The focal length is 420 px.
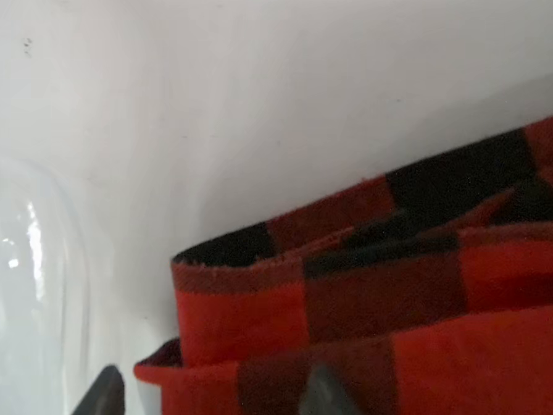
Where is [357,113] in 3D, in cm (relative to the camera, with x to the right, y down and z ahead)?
(2.5, -2.9, 13.8)

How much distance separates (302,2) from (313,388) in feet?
0.354

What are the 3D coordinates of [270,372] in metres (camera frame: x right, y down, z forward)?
(-0.003, 0.038, 0.111)

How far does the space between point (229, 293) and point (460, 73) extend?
0.097 metres

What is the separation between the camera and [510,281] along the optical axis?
11.7 cm

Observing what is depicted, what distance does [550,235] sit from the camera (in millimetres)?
116

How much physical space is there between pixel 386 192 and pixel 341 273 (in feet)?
0.107

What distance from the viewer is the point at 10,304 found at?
0.439ft

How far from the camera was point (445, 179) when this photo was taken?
136mm

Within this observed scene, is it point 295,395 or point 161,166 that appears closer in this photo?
point 295,395

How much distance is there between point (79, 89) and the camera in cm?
13.3

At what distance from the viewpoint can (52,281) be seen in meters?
0.134

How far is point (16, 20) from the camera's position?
0.132 metres

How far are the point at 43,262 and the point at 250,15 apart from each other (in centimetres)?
10.6

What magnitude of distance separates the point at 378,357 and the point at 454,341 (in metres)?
0.017

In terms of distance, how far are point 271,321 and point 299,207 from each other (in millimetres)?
35

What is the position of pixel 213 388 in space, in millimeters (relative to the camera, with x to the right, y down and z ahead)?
(-17, 43, 112)

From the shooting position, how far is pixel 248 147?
0.448 ft

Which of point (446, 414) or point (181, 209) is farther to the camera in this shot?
point (181, 209)

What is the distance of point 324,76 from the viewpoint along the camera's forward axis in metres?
0.138
